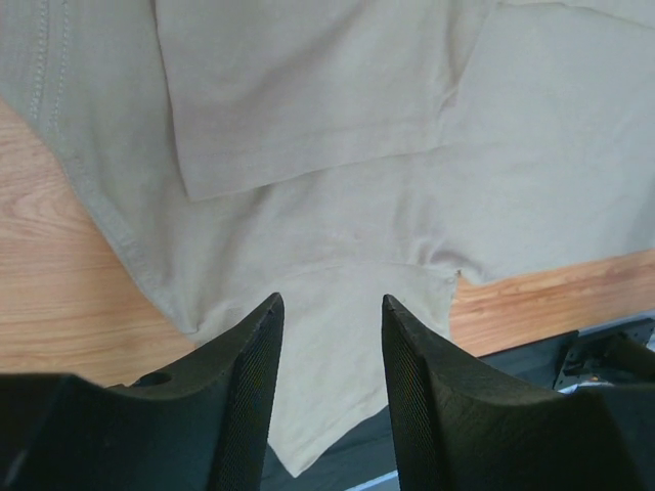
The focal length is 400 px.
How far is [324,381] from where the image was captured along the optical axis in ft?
1.026

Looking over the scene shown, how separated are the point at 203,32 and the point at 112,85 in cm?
4.9

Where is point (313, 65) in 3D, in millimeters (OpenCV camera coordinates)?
(-11, -100, 217)

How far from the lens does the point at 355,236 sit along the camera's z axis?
269mm

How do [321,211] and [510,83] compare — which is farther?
[510,83]

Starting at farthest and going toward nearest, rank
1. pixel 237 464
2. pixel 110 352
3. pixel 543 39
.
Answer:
1. pixel 543 39
2. pixel 110 352
3. pixel 237 464

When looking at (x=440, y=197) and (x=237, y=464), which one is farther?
(x=440, y=197)

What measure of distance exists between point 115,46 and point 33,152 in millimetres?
61

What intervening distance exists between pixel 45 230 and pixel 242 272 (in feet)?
0.335

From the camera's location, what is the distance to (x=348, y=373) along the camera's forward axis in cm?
32.1

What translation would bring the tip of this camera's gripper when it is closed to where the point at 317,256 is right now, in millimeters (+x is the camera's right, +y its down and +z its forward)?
(-10, -15, 110)

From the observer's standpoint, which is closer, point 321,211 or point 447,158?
point 321,211

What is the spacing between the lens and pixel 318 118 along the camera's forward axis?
22.9 centimetres

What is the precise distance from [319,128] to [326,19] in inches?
2.21

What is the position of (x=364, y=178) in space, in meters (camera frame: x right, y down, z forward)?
(0.020, -0.045, 0.258)

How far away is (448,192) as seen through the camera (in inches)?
11.64

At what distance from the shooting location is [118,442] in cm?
4.1

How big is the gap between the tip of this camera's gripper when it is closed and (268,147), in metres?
0.111

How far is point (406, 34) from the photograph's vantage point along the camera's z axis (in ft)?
0.765

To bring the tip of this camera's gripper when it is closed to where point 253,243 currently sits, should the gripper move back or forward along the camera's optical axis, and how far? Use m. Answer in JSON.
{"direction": "forward", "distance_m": 0.090}

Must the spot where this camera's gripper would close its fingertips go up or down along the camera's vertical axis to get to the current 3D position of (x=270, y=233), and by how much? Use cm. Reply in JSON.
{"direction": "up", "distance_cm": 2.9}

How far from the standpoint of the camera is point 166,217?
0.705ft

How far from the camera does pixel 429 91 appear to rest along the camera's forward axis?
0.838ft

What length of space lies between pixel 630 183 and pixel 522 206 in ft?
0.519

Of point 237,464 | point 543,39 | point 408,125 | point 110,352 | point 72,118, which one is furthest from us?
point 543,39

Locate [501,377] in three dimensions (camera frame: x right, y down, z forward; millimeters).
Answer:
(32, 25, 75)

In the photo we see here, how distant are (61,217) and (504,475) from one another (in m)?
0.215
